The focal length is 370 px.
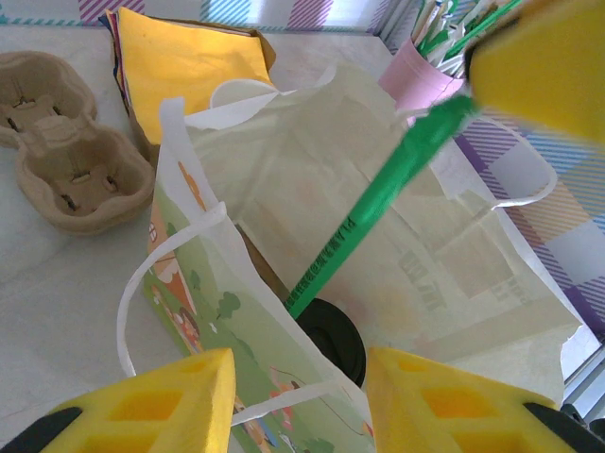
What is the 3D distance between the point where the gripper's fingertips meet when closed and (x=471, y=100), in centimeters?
9.2

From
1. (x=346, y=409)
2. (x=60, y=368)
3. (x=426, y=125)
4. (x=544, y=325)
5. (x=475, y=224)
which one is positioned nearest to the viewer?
(x=426, y=125)

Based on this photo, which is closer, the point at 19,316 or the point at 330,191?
the point at 330,191

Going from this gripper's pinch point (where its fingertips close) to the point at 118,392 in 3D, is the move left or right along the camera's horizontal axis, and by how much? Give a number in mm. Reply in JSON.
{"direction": "left", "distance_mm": 34}

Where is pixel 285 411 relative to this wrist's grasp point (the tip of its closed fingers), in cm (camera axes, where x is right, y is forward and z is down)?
(-0.8, 13.2, 7.6)

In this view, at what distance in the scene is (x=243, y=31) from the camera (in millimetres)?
545

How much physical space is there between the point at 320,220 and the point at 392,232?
6.8 centimetres

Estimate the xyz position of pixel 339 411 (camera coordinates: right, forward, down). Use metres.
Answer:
(0.020, 0.177, 0.088)

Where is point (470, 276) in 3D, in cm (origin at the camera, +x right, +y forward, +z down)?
(10.8, 23.1, 3.1)

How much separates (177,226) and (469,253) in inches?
6.92

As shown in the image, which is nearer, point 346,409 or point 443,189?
point 346,409

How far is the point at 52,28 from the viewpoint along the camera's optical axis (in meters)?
0.50

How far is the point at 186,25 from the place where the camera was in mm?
497

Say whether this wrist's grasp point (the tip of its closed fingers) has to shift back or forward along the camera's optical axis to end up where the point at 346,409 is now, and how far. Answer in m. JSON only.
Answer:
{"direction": "forward", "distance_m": 0.079}

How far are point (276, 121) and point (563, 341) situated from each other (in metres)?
0.21

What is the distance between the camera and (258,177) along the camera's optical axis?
320mm

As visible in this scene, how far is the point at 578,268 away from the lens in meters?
0.64

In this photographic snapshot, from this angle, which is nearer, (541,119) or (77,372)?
(541,119)

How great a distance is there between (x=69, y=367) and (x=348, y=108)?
0.31 meters

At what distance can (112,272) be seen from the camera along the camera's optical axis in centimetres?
36.8

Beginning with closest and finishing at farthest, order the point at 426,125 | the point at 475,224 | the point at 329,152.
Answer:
the point at 426,125 < the point at 475,224 < the point at 329,152

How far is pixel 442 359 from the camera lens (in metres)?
0.27

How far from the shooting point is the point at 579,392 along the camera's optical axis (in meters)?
0.52

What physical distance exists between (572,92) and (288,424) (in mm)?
223

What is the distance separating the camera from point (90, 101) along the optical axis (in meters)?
0.38

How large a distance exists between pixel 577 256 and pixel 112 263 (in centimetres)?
72.2

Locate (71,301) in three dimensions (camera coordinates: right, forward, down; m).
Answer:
(-0.210, 0.342, 0.069)
